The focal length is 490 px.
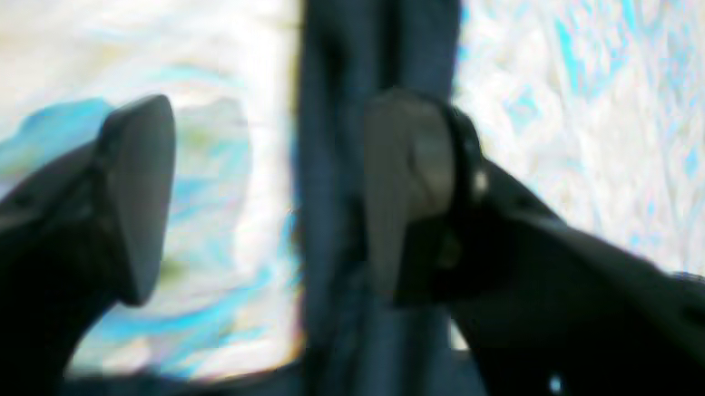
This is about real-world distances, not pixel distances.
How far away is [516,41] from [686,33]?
226 mm

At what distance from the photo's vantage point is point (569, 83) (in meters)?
0.31

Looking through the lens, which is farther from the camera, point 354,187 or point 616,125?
point 616,125

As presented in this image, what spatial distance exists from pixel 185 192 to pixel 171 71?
41mm

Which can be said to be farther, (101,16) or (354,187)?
(354,187)

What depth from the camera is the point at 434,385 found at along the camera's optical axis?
0.799 ft

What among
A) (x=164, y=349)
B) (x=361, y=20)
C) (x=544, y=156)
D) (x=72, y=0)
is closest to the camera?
(x=72, y=0)

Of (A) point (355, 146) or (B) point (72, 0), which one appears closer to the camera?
(B) point (72, 0)

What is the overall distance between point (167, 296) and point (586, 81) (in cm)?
27.9

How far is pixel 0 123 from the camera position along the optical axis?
12.3cm

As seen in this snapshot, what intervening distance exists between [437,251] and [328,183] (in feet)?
0.37

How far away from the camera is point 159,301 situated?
0.527 ft

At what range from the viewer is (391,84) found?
0.21 meters

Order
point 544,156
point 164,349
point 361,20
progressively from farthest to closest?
point 544,156 > point 361,20 > point 164,349

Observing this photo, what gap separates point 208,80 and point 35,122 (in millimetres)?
55

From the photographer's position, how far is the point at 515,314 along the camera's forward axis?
8.3cm

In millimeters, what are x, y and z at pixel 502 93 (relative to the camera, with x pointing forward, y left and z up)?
(267, -77, 55)

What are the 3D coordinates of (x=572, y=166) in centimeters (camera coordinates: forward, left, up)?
(31.9, -13.2, 2.0)

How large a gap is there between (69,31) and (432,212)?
0.12m

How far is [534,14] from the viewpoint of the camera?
27.8 cm

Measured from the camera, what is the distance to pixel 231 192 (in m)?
0.17

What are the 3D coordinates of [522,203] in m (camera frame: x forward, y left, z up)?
(0.085, -0.027, -0.001)

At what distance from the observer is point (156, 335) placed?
162 millimetres
